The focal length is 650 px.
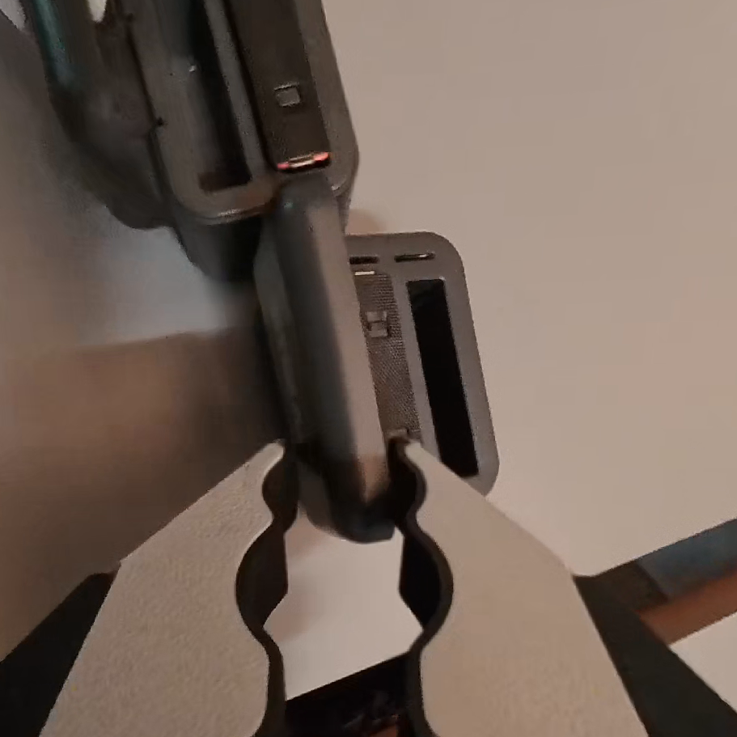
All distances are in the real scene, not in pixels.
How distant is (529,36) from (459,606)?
265 mm

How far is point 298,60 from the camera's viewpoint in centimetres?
17.0

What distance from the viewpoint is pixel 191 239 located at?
0.570 feet

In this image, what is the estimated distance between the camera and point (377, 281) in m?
0.177

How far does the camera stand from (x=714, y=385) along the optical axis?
0.303 m

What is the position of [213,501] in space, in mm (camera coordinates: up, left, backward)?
(-23, 26, -106)

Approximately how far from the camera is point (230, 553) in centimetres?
9.3

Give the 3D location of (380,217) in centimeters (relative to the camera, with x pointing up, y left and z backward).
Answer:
(4.8, -0.3, -24.6)

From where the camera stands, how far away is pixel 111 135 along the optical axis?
0.130 metres

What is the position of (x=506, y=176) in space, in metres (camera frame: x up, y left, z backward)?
(0.068, -0.052, -0.274)

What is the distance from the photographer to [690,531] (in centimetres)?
28.1

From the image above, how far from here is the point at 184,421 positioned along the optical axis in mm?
200

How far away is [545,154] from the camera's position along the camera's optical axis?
28.4 centimetres
